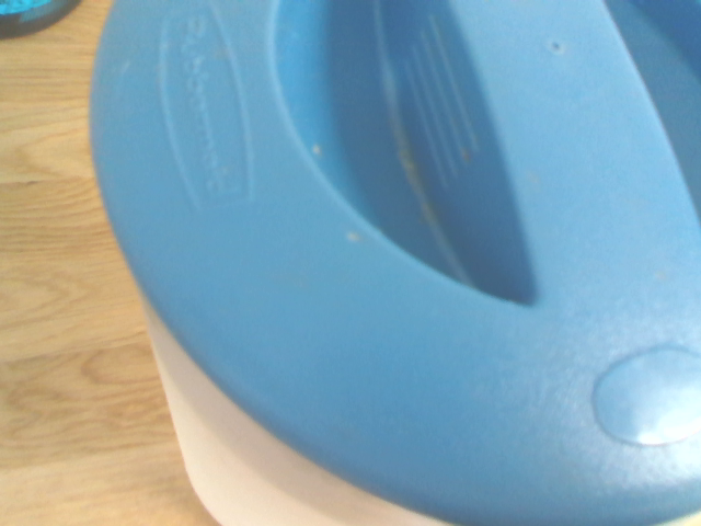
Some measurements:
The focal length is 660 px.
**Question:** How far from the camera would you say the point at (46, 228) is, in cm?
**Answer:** 33.6

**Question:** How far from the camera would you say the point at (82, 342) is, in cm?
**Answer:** 31.6

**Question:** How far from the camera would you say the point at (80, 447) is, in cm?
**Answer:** 29.5

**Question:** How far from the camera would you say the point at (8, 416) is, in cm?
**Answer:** 29.6

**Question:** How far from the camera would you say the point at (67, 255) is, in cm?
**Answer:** 33.1

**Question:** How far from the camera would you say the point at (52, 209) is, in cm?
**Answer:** 34.0

